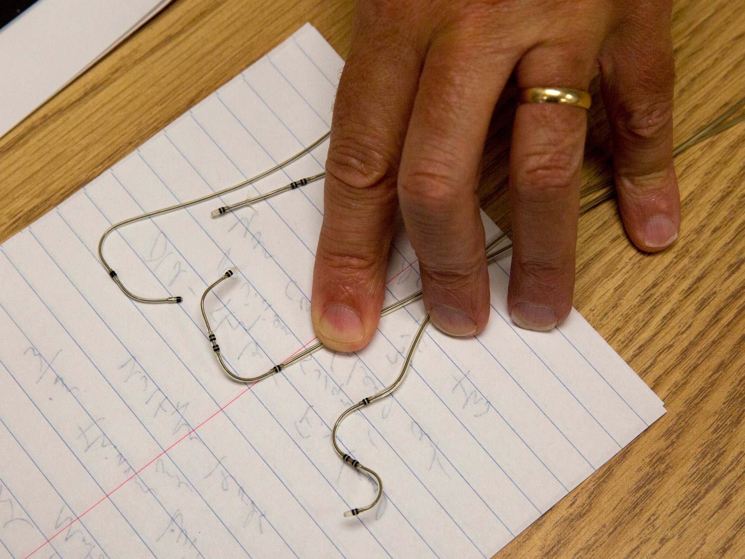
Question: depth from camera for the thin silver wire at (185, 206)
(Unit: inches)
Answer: 12.5 inches

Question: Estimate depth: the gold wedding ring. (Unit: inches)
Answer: 10.6 inches

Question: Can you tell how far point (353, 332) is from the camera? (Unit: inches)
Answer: 11.8 inches

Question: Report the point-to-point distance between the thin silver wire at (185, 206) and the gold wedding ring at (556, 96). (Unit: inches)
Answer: 5.1 inches

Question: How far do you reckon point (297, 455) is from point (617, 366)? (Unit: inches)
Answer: 4.2 inches

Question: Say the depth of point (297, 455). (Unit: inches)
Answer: 11.7 inches

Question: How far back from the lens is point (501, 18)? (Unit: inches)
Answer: 10.6 inches

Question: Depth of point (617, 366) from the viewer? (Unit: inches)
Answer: 11.8 inches

